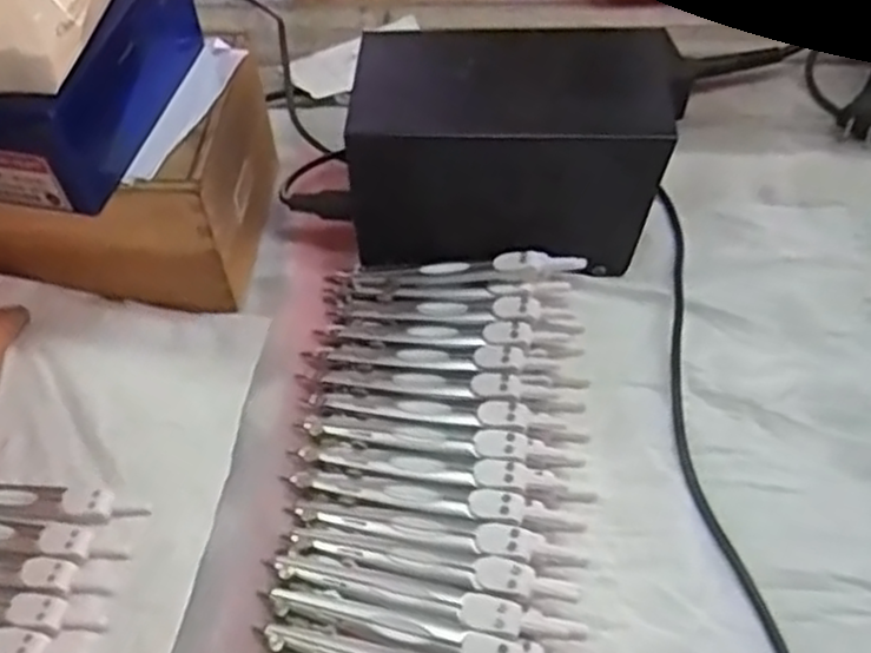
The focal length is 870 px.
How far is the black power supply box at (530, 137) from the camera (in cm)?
46.9
